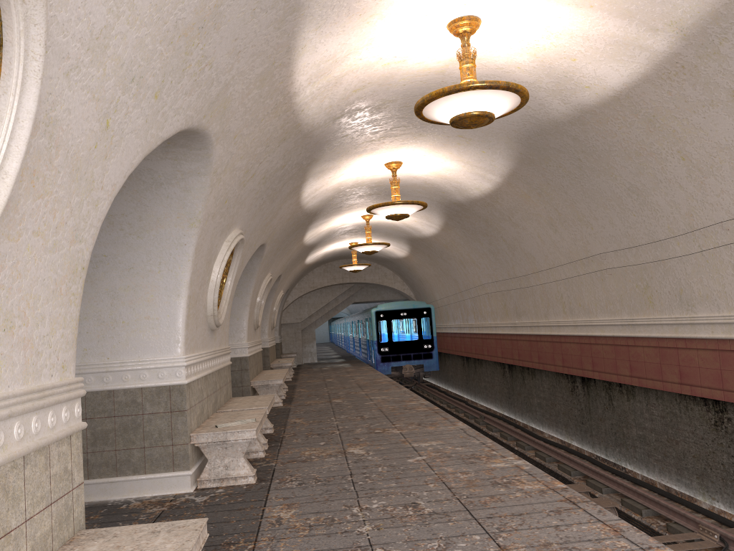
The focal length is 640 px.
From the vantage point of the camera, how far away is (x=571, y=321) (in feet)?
35.2

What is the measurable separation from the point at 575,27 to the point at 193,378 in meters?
4.78

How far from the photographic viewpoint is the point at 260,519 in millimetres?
4768

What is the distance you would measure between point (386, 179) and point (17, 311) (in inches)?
373

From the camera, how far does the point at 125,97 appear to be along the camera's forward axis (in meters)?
3.09

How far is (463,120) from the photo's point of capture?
551 cm

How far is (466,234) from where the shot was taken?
1400 cm

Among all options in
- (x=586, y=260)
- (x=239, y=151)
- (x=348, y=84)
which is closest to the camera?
(x=239, y=151)

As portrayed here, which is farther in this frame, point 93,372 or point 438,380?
point 438,380

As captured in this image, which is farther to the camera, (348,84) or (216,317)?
(216,317)

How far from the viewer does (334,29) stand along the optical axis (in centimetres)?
497

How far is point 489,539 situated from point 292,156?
4959mm

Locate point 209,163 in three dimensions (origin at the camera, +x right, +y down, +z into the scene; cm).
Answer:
(-127, -91, 513)

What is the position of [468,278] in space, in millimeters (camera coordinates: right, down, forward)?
(2612, 83, 16371)

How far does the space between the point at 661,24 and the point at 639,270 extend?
154 inches

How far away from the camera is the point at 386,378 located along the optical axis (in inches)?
642

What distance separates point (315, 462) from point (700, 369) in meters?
4.50

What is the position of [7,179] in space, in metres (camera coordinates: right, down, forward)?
(-1.20, -0.32, 2.13)

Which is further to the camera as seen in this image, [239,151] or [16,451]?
[239,151]

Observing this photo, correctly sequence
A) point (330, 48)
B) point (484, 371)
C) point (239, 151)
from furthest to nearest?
1. point (484, 371)
2. point (239, 151)
3. point (330, 48)

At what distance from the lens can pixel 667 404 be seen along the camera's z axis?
26.9 ft

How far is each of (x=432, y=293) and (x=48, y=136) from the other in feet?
63.0

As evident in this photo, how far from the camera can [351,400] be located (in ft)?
39.2
